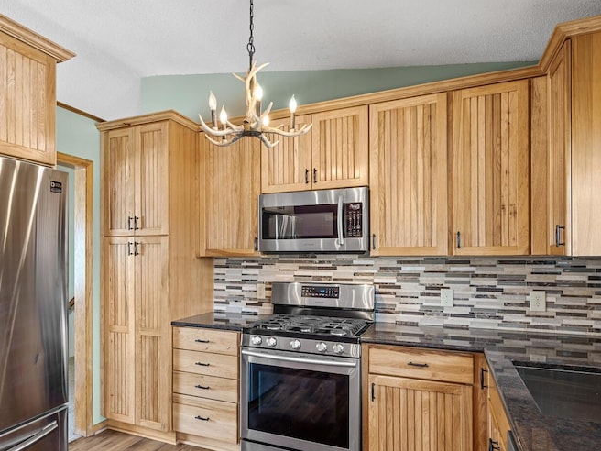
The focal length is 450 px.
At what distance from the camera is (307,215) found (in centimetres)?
318

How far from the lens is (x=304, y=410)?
109 inches

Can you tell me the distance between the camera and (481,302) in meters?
3.08

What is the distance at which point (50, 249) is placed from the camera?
1.95 m

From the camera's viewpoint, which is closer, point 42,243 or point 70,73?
point 42,243

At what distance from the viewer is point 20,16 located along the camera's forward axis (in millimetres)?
2469

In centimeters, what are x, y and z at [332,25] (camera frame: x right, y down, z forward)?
(16, -117, 277)

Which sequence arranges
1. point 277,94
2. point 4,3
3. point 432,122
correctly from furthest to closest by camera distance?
point 277,94 > point 432,122 > point 4,3

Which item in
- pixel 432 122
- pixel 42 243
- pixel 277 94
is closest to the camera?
pixel 42 243

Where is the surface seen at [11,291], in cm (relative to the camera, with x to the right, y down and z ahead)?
(-122, 28, 173)

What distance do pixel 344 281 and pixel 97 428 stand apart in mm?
2257

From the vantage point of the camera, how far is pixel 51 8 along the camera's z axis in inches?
96.6

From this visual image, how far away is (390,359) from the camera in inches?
105

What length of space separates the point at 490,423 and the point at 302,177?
1855 mm

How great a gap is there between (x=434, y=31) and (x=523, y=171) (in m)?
0.95

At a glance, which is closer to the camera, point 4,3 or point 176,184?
point 4,3

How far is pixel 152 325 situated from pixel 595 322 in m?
2.84

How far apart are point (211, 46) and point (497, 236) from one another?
7.25ft

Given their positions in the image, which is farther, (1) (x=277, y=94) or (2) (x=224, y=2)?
(1) (x=277, y=94)

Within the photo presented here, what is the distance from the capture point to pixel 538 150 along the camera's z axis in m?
2.73

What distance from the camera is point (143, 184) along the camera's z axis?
329 cm

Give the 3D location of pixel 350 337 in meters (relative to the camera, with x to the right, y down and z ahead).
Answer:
(0.28, 0.67, 2.71)

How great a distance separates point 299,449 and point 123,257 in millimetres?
1883
